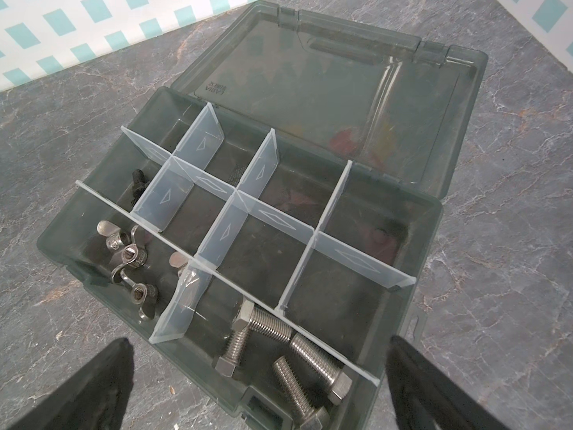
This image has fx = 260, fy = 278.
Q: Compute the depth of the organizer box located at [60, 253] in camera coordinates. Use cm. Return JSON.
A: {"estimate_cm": 23.0}
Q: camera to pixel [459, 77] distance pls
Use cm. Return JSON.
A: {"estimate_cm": 30.7}
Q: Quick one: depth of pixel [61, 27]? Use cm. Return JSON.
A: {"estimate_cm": 35.8}
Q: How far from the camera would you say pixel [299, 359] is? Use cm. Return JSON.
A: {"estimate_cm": 21.7}
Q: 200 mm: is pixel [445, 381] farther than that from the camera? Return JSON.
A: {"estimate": false}
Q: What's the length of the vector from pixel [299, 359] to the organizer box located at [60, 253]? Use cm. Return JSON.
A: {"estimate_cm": 23.8}
